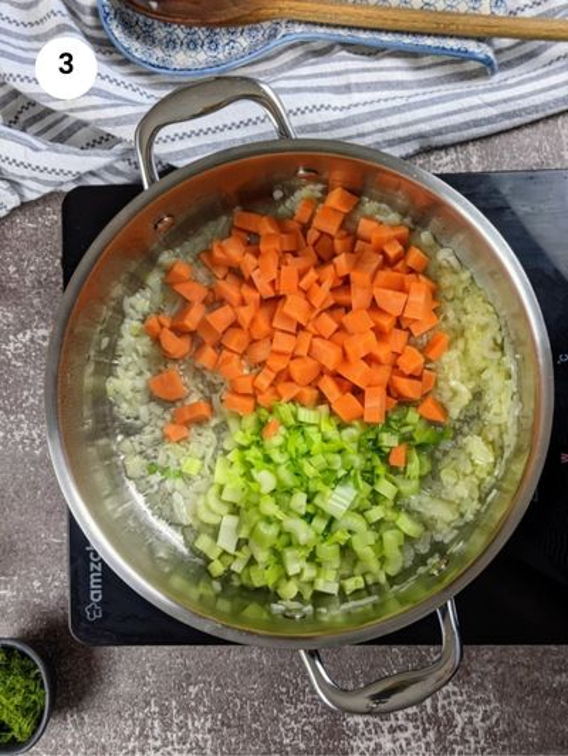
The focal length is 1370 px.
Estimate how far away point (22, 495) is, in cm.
87.0
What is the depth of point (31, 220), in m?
0.876
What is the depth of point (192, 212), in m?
0.801
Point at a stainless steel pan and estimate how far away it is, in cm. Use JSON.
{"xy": [97, 353], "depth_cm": 80.3}
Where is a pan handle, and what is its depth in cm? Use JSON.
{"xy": [202, 107], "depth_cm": 74.9}
